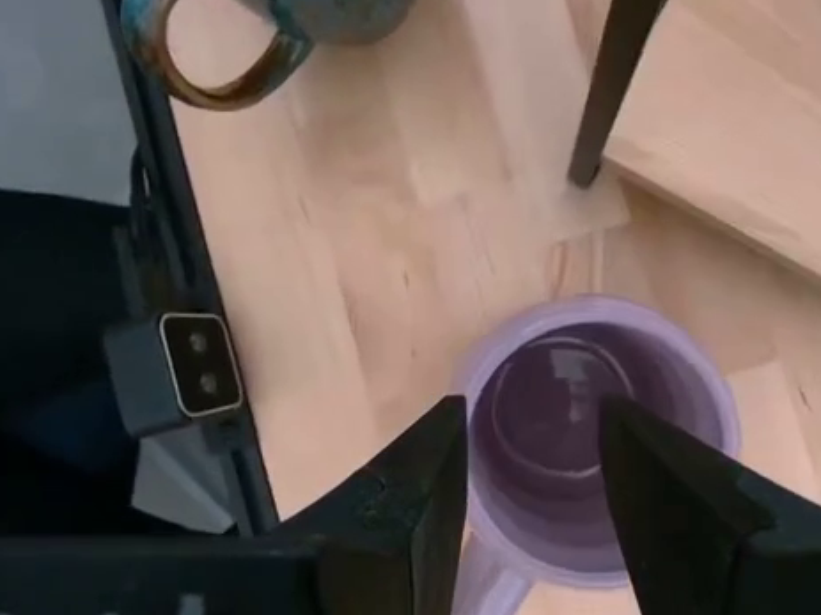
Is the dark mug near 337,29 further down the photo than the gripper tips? No.
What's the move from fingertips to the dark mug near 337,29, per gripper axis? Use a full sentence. The end effector reaches the dark mug near 337,29 with its fingertips after moving 71 millimetres to the left, 84 millimetres up and 163 millimetres forward.
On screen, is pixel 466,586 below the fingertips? Yes.
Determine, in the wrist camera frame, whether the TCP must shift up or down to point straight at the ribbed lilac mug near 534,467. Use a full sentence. Per the wrist feed, pointing the jaws at the ribbed lilac mug near 534,467 needs a move down.
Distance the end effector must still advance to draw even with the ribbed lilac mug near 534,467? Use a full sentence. In the gripper's forward direction, the gap from the tips to the ribbed lilac mug near 534,467 measures 125 millimetres.
